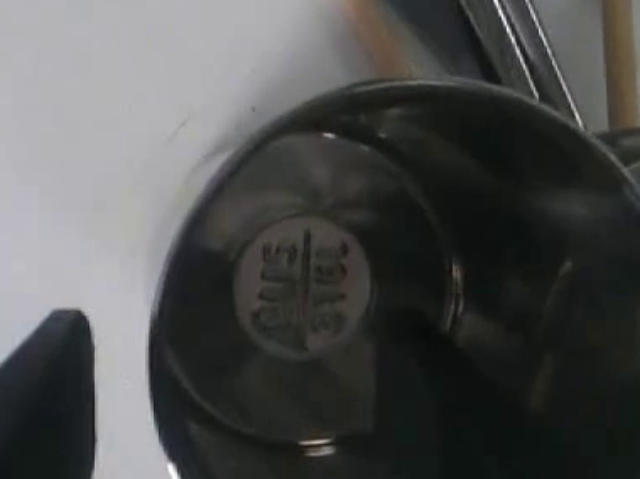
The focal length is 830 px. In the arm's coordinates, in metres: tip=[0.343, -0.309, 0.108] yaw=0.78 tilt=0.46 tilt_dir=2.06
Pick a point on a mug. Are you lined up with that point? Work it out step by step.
Mug: pixel (303, 285)
Where the gripper would land: (186, 309)
Error right in the picture ≈ 0.028 m
Error up in the picture ≈ 0.005 m
Picture right, in the arm's axes = (cos(yaw), sin(yaw)) = (cos(0.78), sin(0.78)) = (0.711, 0.703)
Picture up, in the arm's axes = (-sin(yaw), cos(yaw)) = (-0.703, 0.711)
Move = error right × picture right + error up × picture up = 0.028 × (0.711, 0.703) + 0.005 × (-0.703, 0.711) = (0.016, 0.023) m
Target = tip + move = (0.343, -0.309) + (0.016, 0.023) = (0.359, -0.286) m
Distance to move = √(0.016² + 0.023²) = 0.028 m
Lined up (within 0.02 m)? 0.028 ≥ 0.02, so no
